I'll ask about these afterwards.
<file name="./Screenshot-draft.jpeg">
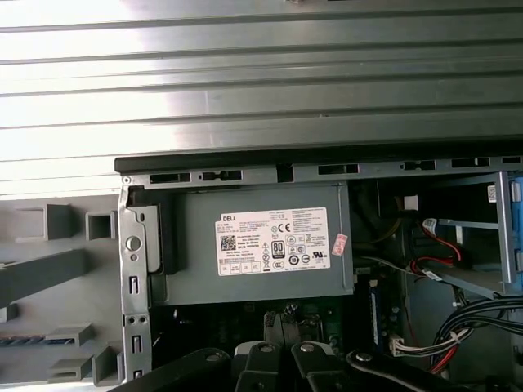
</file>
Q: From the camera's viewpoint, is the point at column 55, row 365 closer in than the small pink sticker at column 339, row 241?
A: No
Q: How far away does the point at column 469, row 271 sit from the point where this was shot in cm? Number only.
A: 28.3
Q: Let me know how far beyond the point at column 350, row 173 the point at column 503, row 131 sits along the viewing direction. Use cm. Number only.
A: 16.9
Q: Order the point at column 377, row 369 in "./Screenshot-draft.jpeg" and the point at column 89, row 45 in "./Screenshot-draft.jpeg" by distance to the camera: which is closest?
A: point at column 377, row 369 in "./Screenshot-draft.jpeg"
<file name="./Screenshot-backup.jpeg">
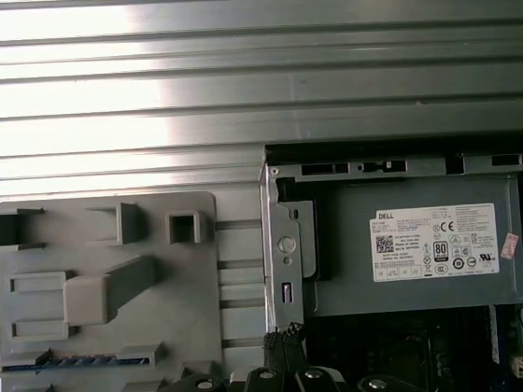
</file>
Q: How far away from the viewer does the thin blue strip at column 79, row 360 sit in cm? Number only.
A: 34.6
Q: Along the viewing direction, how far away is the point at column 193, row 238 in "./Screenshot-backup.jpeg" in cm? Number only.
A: 35.8
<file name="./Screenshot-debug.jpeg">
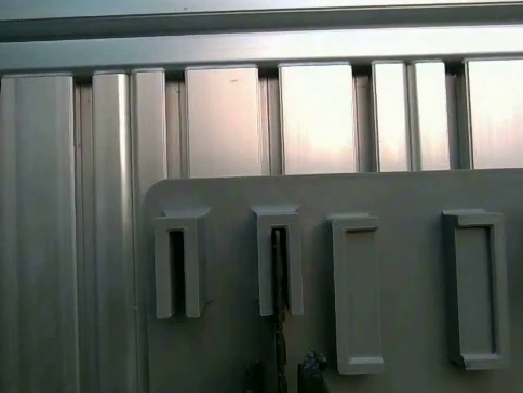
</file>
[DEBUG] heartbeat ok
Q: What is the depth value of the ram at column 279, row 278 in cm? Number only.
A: 15.2
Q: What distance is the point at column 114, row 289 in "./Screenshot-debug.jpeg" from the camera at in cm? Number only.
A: 17.5
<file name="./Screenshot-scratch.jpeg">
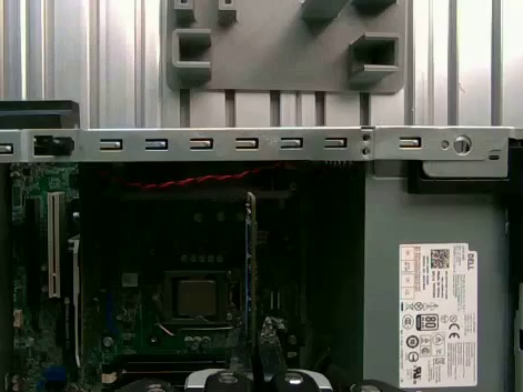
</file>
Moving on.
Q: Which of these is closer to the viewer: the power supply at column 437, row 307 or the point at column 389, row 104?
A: power supply at column 437, row 307
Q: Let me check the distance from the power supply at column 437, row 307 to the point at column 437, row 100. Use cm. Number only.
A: 21.8
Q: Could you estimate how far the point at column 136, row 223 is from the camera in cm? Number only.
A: 36.5
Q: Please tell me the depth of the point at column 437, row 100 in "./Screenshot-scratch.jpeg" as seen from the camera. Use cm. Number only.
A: 39.7
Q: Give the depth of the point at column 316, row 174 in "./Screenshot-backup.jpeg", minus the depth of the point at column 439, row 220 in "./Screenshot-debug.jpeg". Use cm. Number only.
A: 3.6
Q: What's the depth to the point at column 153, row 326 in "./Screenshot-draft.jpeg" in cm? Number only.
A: 21.2
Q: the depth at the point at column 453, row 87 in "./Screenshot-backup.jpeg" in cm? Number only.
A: 38.8
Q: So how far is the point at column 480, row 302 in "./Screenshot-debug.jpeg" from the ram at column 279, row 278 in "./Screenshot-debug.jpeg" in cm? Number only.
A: 8.0
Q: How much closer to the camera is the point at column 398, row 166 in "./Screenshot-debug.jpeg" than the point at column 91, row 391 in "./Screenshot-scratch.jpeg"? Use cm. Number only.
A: 18.9
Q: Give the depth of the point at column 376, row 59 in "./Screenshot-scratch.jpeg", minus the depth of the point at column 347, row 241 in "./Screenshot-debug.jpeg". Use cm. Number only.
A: 20.5
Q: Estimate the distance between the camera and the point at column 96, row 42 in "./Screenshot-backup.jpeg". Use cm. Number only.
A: 38.2
